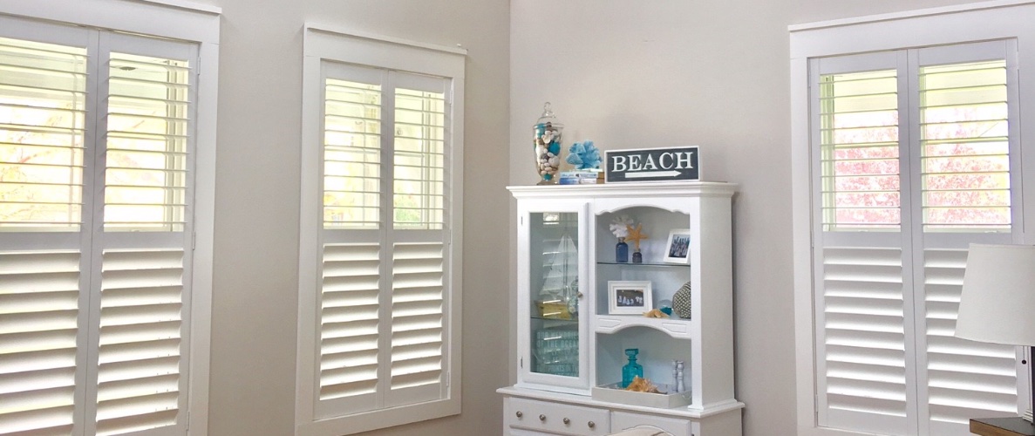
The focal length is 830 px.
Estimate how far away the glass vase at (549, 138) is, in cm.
386.1
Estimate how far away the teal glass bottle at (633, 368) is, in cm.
360.5
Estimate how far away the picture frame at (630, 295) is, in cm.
361.3
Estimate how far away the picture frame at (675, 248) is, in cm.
351.2
